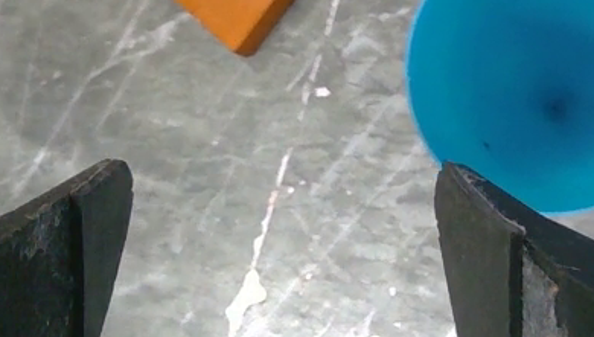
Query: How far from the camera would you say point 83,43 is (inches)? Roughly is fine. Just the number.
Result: 18
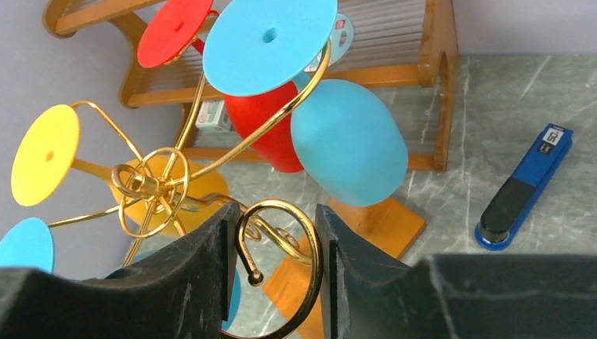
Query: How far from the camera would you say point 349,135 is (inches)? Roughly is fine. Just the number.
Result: 9
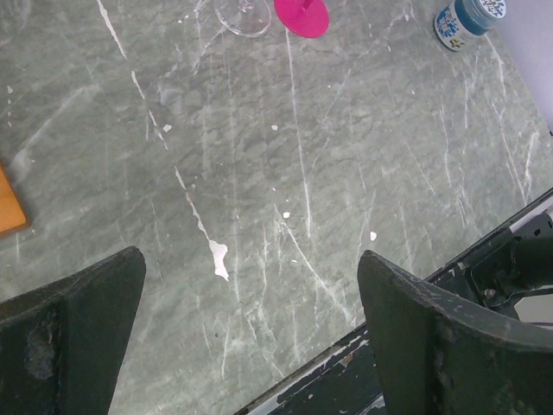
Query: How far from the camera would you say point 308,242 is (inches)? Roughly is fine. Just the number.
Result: 15
